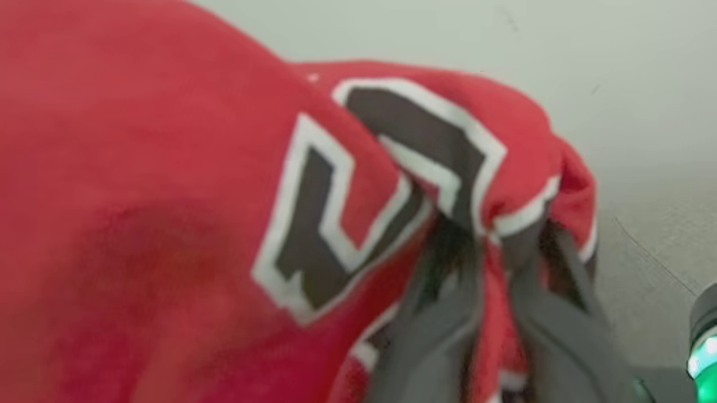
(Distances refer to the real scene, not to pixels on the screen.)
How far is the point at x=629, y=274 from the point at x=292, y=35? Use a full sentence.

In the real scene, the point at x=629, y=274 and the point at x=292, y=35 are separated by 38.8 centimeters, point to point.

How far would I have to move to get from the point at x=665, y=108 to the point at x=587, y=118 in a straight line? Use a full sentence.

Taking depth into account, the point at x=665, y=108 and the point at x=587, y=118 are 14.7 centimeters apart.

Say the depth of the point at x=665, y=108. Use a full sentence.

The distance from the camera to the point at x=665, y=108 is 88.8 centimeters.

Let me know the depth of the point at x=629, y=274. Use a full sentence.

The depth of the point at x=629, y=274 is 56.8 centimeters.

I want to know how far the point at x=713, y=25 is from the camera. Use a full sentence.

In this image, the depth of the point at x=713, y=25 is roughly 84.0 centimeters.

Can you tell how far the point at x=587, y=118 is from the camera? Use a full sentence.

From the lens, the point at x=587, y=118 is about 83.6 centimeters away.

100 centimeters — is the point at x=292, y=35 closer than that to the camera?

yes

